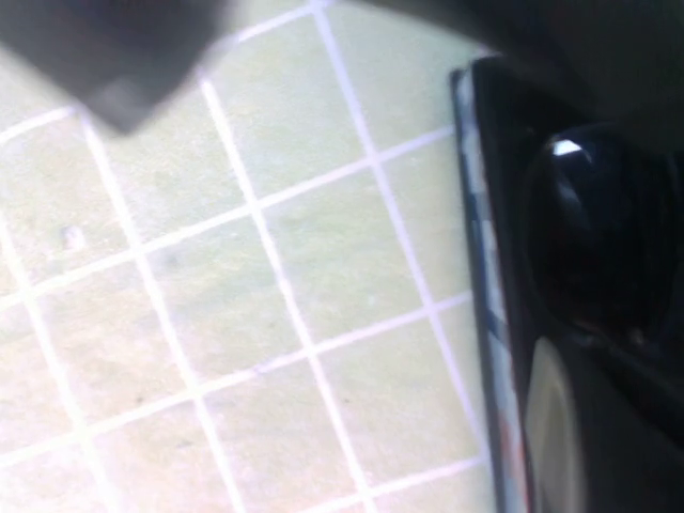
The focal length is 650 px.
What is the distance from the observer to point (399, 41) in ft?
0.62

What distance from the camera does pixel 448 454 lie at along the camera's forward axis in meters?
0.20

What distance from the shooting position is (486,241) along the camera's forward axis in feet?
0.63

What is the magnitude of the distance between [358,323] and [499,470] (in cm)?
6.2

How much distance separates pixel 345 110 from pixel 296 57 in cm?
2.2

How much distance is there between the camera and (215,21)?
197 mm

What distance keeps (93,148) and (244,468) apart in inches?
4.37

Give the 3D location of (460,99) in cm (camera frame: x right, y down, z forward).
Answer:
(3.5, -5.0, 19.0)

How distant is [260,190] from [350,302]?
0.144 ft

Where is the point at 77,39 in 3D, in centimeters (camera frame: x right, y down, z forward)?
(-8.0, -7.0, 19.9)

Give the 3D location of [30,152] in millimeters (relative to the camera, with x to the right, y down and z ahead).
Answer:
(-97, -37, 205)

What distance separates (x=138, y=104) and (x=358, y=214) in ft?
0.25

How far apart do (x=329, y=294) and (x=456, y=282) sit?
3.9 cm

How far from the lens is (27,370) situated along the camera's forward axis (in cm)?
21.3

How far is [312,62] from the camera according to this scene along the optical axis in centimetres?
19.4

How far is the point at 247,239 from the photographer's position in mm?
199

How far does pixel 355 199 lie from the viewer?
19.5 cm

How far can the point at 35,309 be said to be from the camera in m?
0.21
